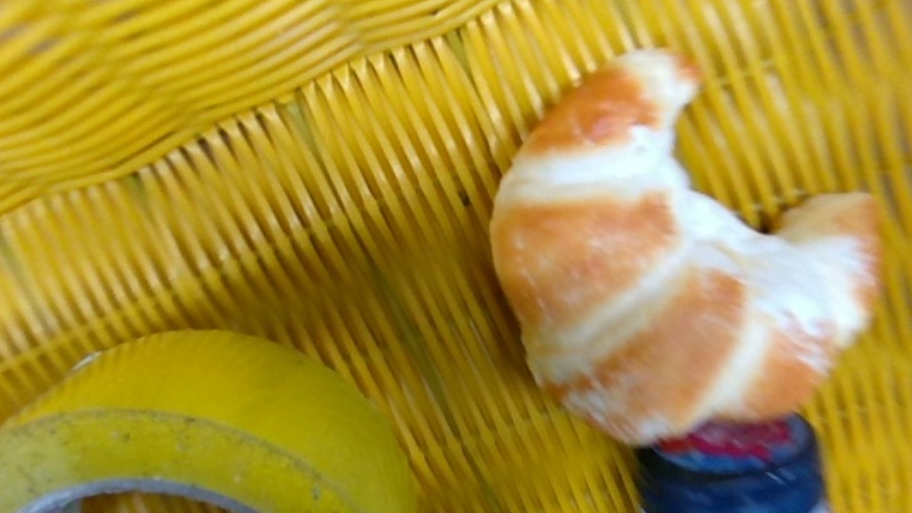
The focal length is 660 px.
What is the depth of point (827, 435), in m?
0.21
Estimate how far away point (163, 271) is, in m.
0.18
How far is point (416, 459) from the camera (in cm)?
20.4
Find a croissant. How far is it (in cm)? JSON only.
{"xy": [671, 318], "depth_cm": 14.6}
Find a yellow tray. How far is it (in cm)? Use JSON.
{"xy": [142, 134], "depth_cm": 15.8}
